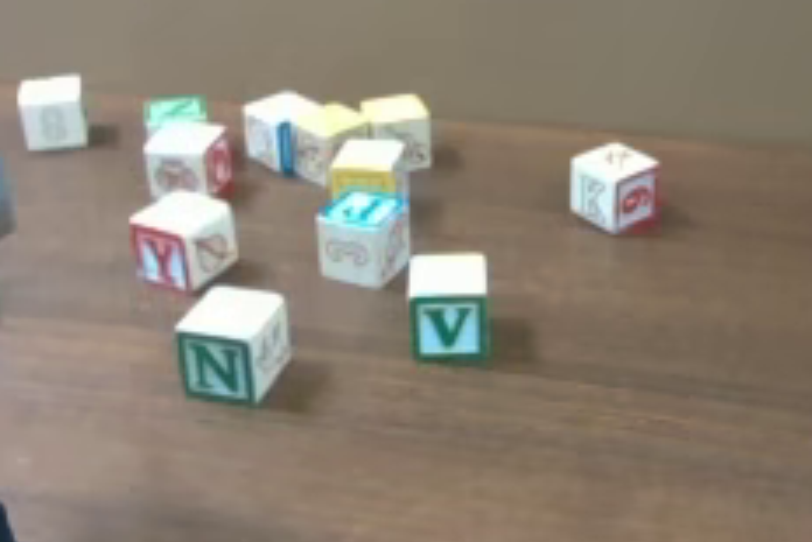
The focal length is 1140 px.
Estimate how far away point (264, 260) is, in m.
0.507
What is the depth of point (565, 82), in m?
0.640
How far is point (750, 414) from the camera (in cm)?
41.4
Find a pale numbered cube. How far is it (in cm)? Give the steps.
Pixel: (183, 229)
Edges: (134, 243), (236, 243)
Size in pixels = 236 - 134 = 102 px
Real size: about 4.1 cm
Depth = focal length * real size / size in pixels = 1140 * 4.1 / 102 = 45.8 cm
